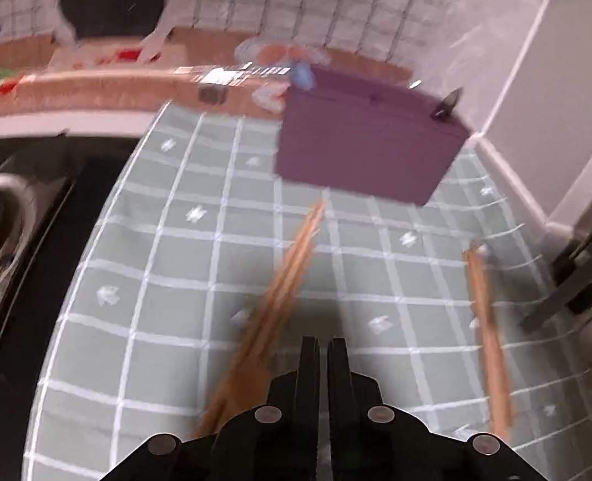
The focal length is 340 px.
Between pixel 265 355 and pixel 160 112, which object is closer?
pixel 265 355

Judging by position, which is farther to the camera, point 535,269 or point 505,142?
point 505,142

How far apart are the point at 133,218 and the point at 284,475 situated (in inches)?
10.00

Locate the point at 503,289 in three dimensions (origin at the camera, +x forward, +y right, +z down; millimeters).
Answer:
(304, 214, 49)

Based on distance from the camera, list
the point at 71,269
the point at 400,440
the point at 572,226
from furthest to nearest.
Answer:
the point at 572,226, the point at 71,269, the point at 400,440

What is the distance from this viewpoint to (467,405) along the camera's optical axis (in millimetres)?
207

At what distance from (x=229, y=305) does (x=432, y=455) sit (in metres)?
0.193

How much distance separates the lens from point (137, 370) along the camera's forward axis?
0.184m

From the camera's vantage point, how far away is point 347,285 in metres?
0.268

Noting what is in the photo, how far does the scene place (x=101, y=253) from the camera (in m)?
0.230

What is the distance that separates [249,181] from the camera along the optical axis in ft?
1.106

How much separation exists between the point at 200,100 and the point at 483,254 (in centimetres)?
38.5

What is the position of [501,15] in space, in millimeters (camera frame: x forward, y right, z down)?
(319, 264, -305)

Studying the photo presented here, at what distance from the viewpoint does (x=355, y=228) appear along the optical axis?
31.9 cm

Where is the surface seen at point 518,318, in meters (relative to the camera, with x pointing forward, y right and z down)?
(0.280, 0.219, 0.075)

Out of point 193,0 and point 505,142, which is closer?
point 193,0

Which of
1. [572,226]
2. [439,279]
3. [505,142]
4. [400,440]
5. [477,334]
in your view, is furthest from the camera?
[505,142]

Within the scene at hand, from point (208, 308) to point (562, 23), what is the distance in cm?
52.0

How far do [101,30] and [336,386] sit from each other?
46.5cm

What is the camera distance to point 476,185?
0.410 meters

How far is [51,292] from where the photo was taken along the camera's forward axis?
20.0cm

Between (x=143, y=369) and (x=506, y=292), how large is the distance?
1.095 feet

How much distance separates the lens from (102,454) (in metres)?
0.140
